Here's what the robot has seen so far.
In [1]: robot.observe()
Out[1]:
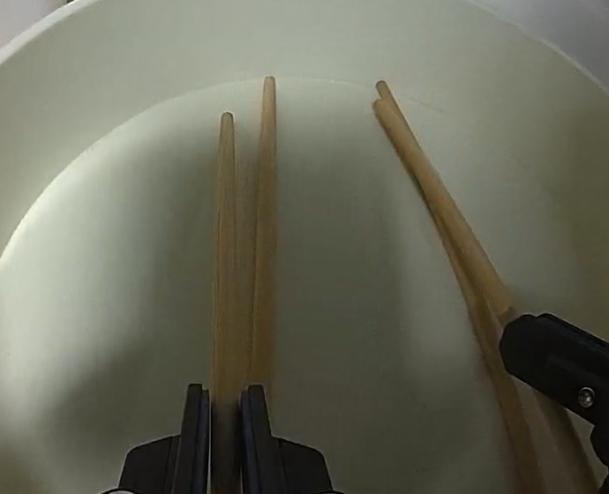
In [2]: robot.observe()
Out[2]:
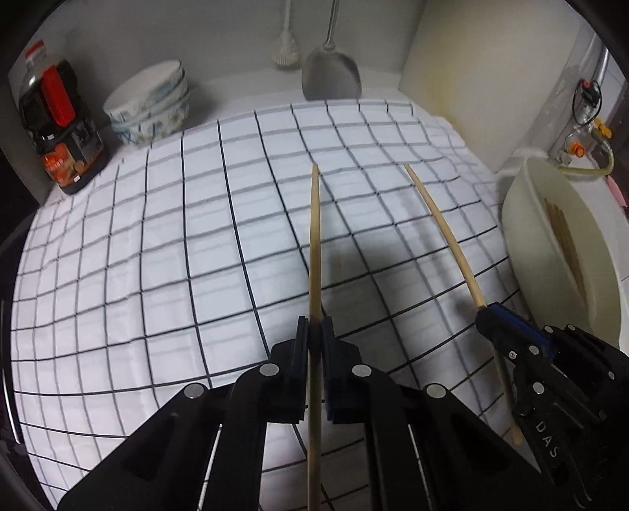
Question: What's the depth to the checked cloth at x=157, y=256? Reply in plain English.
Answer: Somewhere near 18.0 centimetres.

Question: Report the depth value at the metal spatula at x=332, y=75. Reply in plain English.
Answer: About 25.9 centimetres.

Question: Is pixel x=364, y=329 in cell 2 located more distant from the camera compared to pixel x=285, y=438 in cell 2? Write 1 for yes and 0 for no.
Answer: 1

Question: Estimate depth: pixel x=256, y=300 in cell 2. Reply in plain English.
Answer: Roughly 17.4 centimetres.

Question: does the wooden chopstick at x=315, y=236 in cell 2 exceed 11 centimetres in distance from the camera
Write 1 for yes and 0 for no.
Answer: 1

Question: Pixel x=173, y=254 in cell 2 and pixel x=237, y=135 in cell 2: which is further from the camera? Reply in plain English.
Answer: Looks like pixel x=237, y=135 in cell 2.

